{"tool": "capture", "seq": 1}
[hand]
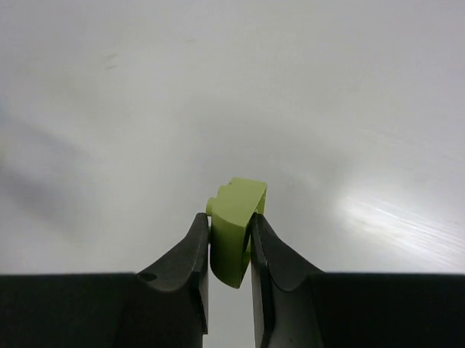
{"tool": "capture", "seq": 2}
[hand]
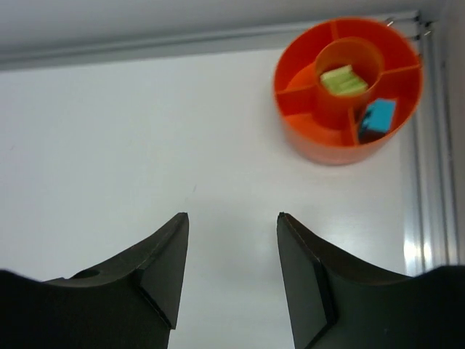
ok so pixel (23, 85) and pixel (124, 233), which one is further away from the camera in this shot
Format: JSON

{"estimate": "pixel (23, 85)"}

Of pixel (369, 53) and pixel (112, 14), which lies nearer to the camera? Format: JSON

{"estimate": "pixel (369, 53)"}

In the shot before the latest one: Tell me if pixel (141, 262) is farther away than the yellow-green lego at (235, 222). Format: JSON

{"estimate": true}

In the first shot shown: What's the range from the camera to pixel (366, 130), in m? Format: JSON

{"estimate_m": 0.357}

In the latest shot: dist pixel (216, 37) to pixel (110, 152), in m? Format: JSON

{"estimate_m": 0.253}

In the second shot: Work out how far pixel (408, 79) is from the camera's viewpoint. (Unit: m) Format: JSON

{"estimate_m": 0.301}

